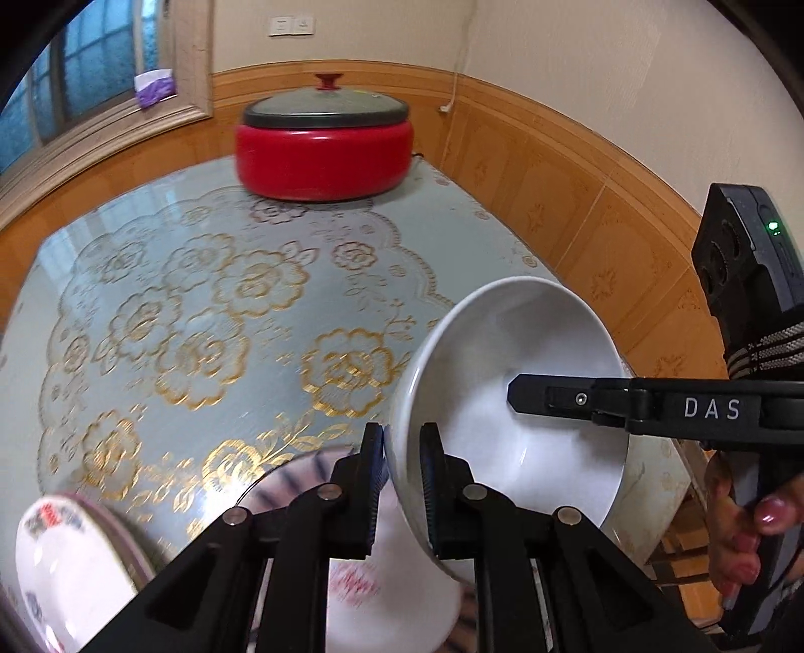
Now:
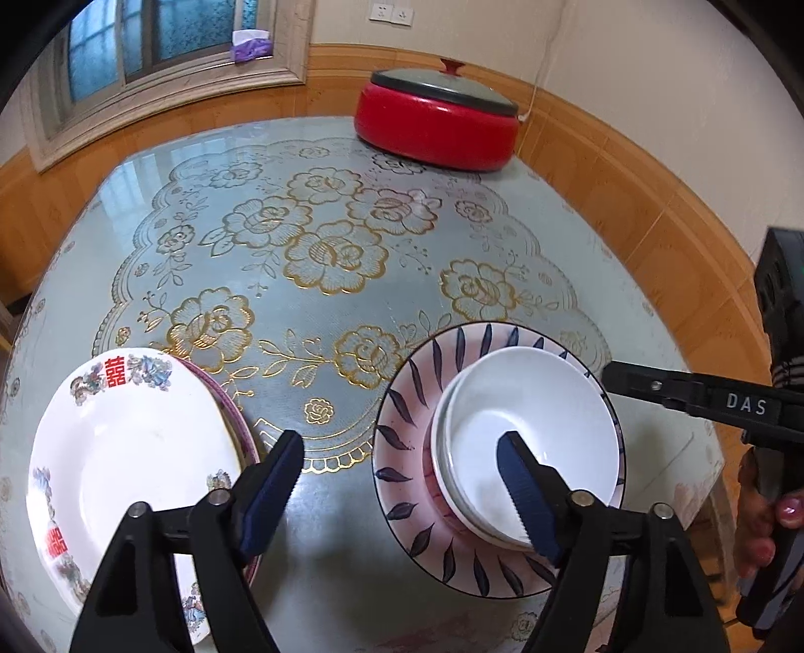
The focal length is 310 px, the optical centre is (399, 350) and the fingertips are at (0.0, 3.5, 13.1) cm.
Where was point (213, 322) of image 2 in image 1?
[111, 450]
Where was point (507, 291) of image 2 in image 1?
[383, 361]
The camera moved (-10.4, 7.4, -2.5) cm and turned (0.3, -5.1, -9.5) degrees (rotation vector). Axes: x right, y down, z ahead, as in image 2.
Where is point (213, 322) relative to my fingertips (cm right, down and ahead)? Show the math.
In image 1: (111, 450)
Lens distortion: too large to triangulate
Depth by eye: about 23.0 cm
Right of the camera: about -15.9 cm
Down from the camera: about -2.4 cm
Offset = (right, down, depth) - fingertips = (-15.9, -2.4, 23.0) - (0.0, 3.5, 13.1) = (-15.9, -5.9, 9.9) cm
Would the fingertips close on that exact spot? no
